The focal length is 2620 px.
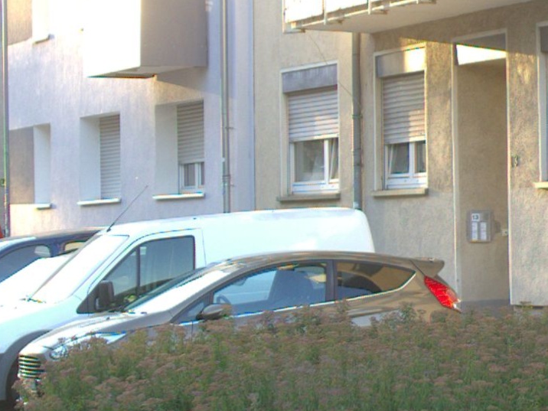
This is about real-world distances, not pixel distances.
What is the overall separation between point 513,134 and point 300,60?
563 centimetres

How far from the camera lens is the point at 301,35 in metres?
33.7

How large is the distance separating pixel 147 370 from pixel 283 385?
3.58 m

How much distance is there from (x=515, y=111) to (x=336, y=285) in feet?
20.3

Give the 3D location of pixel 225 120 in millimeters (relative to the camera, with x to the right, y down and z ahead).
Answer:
(-693, -1198, 37321)

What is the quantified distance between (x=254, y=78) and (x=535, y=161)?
842 cm

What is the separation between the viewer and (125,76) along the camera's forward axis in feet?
134

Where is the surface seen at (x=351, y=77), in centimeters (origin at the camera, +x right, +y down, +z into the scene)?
(95, -156, 3223)

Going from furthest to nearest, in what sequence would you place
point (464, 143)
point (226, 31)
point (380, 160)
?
1. point (226, 31)
2. point (380, 160)
3. point (464, 143)

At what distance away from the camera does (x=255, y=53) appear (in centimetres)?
3498

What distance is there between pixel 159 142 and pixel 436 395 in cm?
2429

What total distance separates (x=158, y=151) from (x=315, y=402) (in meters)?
24.2

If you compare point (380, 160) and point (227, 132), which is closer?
point (380, 160)

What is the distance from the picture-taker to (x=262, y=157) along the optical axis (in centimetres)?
3485

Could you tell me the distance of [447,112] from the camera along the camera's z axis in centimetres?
2953

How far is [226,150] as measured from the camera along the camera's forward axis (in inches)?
1464

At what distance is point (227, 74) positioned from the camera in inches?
1423

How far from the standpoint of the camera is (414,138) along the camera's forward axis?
101 feet

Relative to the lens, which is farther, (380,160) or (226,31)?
(226,31)

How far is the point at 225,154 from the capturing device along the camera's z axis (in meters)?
37.4

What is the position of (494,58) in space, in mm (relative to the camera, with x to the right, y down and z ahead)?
(2396, -1587, 28445)

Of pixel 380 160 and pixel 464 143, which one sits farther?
pixel 380 160

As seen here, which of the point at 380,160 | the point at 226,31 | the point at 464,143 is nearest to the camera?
the point at 464,143
